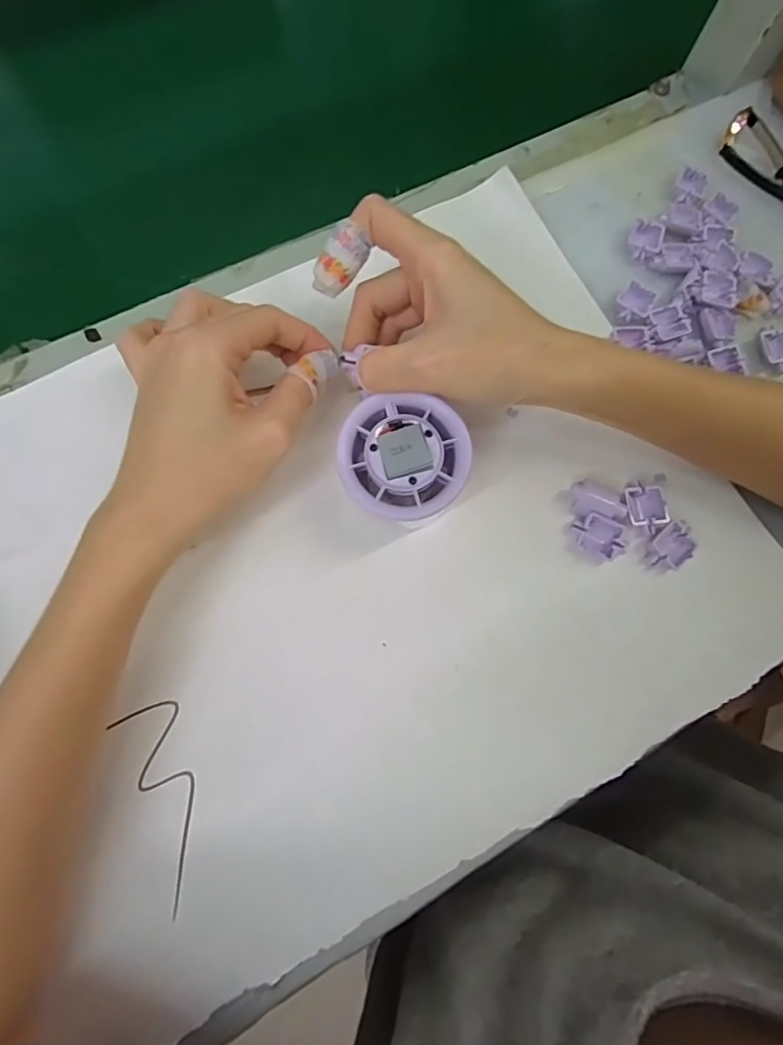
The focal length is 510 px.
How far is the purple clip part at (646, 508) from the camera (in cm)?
26.8
